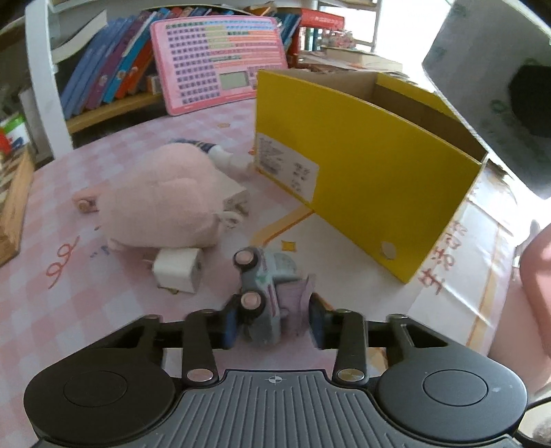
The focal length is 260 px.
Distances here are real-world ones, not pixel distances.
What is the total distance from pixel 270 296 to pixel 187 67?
1.578 ft

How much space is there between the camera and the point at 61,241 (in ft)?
0.650

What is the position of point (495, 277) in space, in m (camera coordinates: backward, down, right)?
(-0.204, 0.044, 0.240)

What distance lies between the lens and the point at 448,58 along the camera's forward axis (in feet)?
0.177

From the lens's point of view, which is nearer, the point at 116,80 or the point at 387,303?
the point at 387,303

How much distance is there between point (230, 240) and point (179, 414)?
177 millimetres

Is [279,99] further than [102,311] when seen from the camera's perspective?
Yes

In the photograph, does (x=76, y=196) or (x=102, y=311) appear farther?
(x=76, y=196)

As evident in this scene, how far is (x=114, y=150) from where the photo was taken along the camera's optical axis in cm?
32.6

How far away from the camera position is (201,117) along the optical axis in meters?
0.414

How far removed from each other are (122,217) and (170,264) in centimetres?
4.8

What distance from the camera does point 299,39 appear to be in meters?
0.579

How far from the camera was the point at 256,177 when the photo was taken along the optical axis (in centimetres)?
28.5

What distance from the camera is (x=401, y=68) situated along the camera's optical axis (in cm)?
58.6

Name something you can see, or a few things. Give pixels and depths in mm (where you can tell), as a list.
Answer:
- tape roll (489, 100)
- pink plush toy (165, 203): 149 mm
- toy car (267, 286): 133 mm
- yellow box (362, 169): 189 mm
- pink keyboard toy (220, 62): 436 mm
- white charger block (177, 271): 161 mm

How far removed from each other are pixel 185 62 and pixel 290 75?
293 mm

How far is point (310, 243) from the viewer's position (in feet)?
0.726

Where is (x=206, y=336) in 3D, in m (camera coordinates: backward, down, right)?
(-0.079, 0.033, -0.023)
